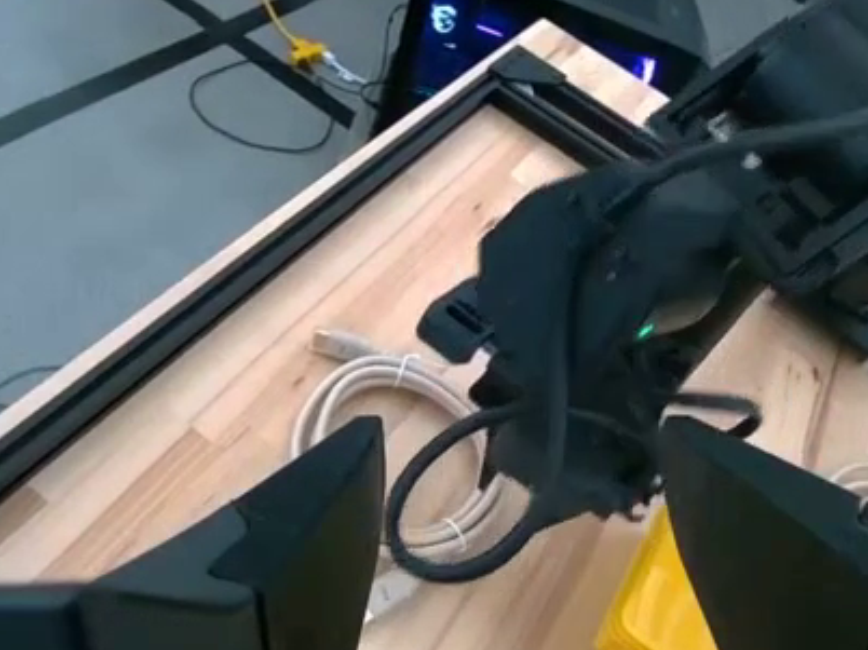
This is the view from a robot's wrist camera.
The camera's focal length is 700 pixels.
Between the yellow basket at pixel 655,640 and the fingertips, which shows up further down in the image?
The yellow basket at pixel 655,640.
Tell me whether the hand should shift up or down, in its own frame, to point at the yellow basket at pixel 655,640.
Down.
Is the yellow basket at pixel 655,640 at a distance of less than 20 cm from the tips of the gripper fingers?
No.
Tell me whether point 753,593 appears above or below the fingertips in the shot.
Below.
